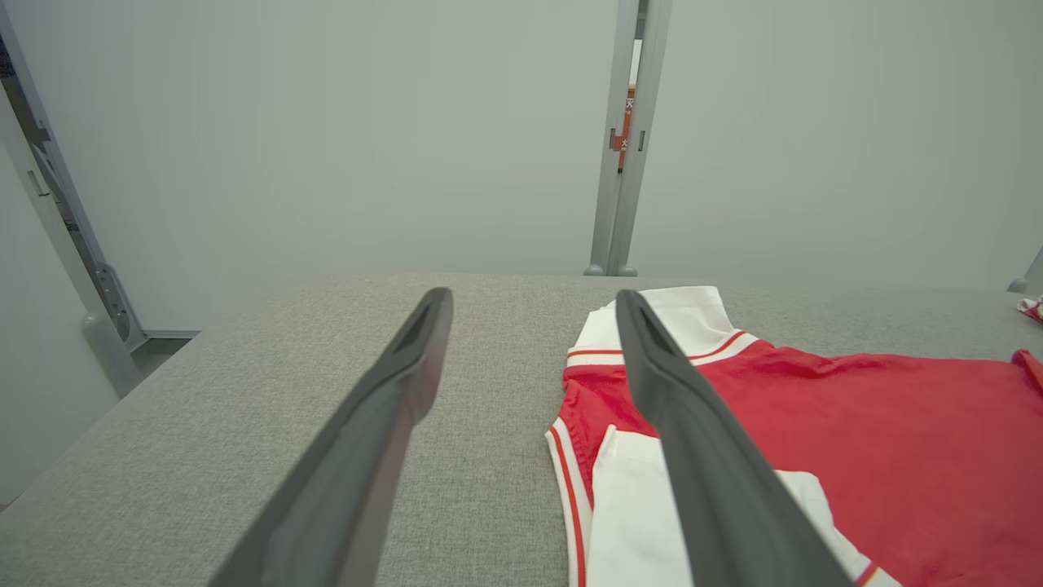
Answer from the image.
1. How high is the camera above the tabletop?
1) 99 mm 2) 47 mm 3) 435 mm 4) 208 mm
4) 208 mm
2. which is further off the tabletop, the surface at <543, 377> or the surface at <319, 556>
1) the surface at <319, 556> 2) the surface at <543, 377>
1) the surface at <319, 556>
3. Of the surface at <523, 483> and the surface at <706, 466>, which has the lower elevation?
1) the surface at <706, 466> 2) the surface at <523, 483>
2) the surface at <523, 483>
